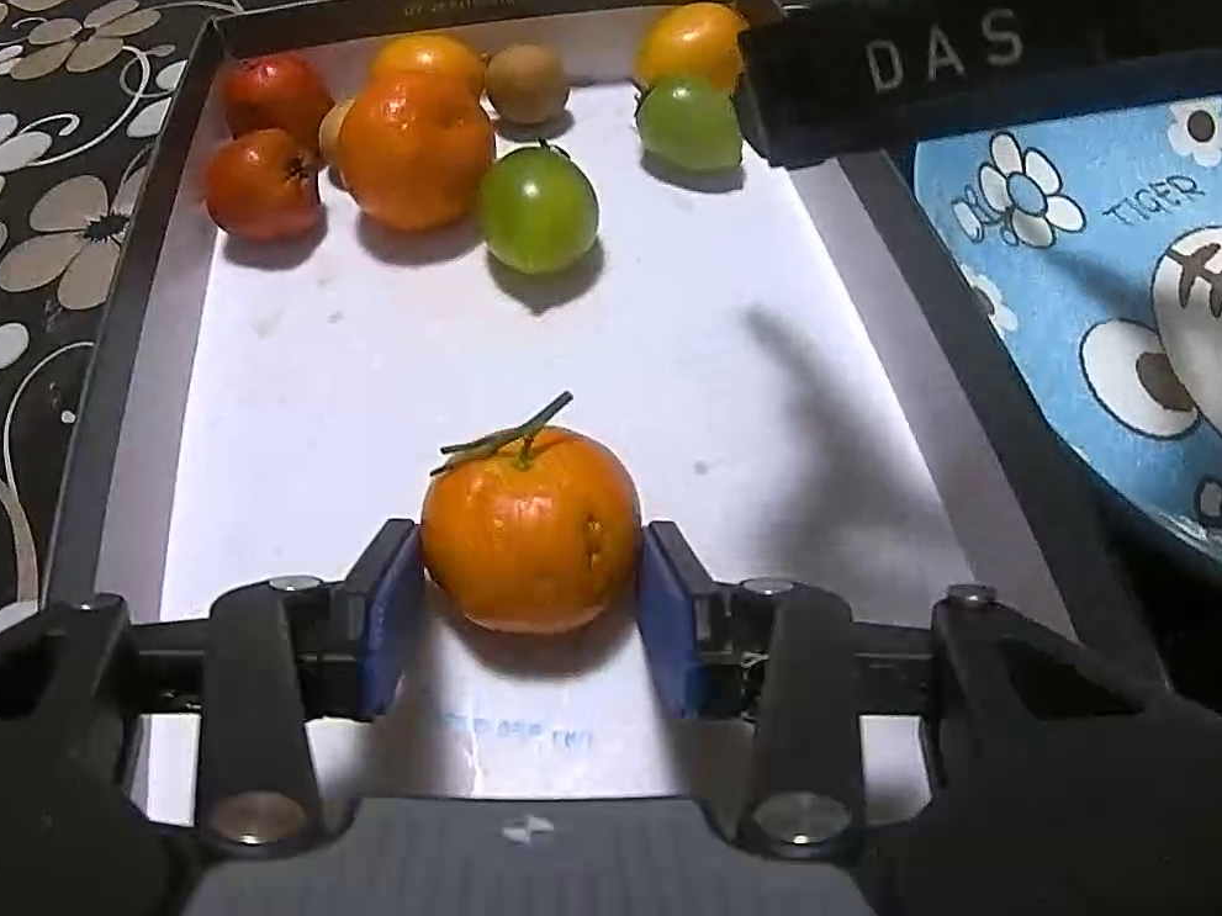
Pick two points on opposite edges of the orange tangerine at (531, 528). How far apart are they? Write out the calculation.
True span ≈ 3.5 cm
Edge pixels: (490, 434), (575, 630)
Span in the image = √((575 - 490)² + (630 - 434)²) = 214 px
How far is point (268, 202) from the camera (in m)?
0.233
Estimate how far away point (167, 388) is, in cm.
20.1
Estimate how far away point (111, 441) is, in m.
0.168
